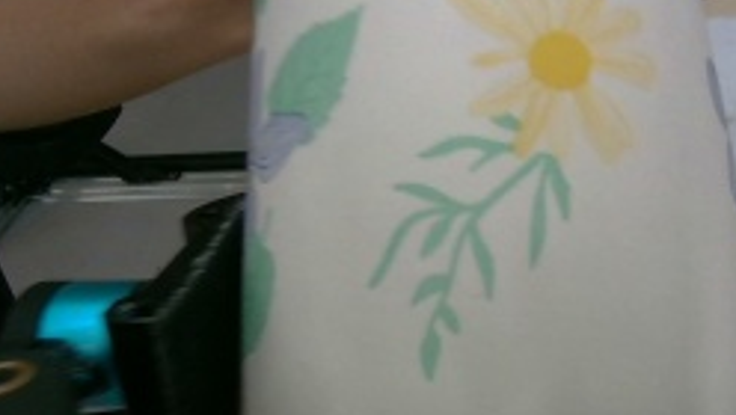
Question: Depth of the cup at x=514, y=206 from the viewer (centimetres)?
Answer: 6.4 cm.

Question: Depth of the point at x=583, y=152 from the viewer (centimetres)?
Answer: 6.5 cm.

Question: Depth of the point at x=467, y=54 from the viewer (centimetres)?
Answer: 6.9 cm.

